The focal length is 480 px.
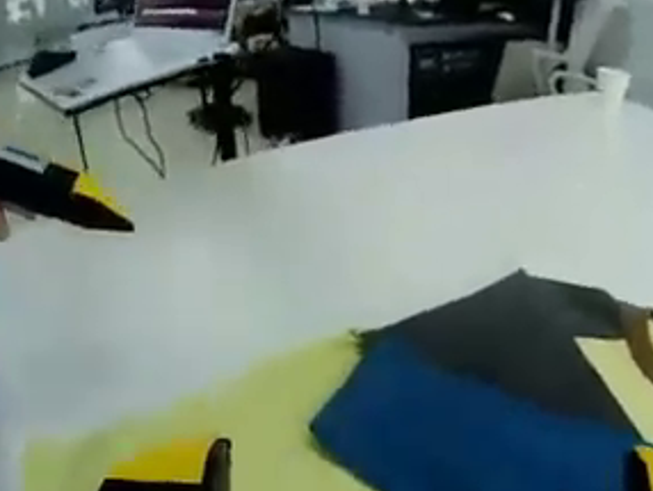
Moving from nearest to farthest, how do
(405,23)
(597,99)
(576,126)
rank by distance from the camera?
(576,126), (597,99), (405,23)

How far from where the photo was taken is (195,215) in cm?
49.2

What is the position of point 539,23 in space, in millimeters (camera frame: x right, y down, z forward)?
(1102, -1198, 2209)

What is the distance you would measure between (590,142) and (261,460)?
2.139 ft

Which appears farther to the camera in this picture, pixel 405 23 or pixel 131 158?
pixel 131 158

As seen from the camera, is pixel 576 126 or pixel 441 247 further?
pixel 576 126

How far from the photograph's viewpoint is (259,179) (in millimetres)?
561

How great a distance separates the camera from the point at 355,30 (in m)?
2.27

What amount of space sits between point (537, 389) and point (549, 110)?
0.68 m

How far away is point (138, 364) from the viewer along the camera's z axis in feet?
1.02

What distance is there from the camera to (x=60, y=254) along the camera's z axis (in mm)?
441

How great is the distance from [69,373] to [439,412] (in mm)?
253

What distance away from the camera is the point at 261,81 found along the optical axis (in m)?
2.75

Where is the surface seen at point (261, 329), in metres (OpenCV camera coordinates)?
(-0.047, 0.060, 0.339)

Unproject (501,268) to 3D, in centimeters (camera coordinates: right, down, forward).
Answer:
(14.6, 2.0, 38.7)

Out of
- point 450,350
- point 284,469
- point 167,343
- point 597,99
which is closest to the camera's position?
point 284,469

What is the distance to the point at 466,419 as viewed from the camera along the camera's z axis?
253mm

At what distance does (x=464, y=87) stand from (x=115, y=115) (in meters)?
2.93

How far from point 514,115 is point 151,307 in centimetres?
66.2

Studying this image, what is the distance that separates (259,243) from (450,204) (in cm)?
20.0

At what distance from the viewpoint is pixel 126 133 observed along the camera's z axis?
331.9 cm

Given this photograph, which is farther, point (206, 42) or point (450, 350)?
point (206, 42)

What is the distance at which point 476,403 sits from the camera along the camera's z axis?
26.2 centimetres
